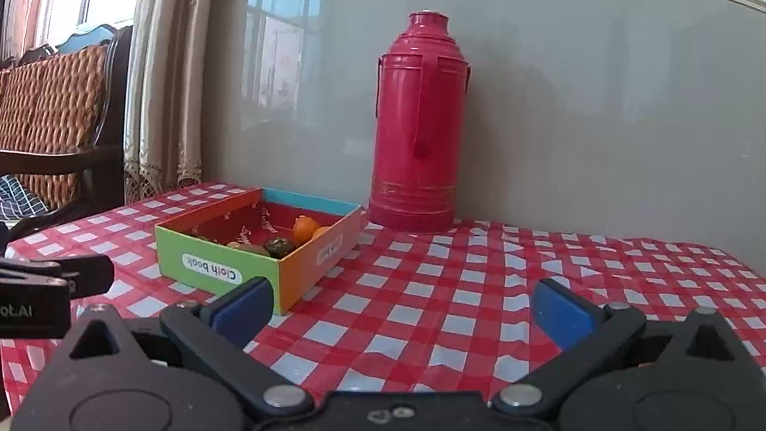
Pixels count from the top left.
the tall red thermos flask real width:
5 inches
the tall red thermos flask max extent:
14 inches
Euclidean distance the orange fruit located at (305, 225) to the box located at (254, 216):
4 inches
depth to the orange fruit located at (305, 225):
20 inches
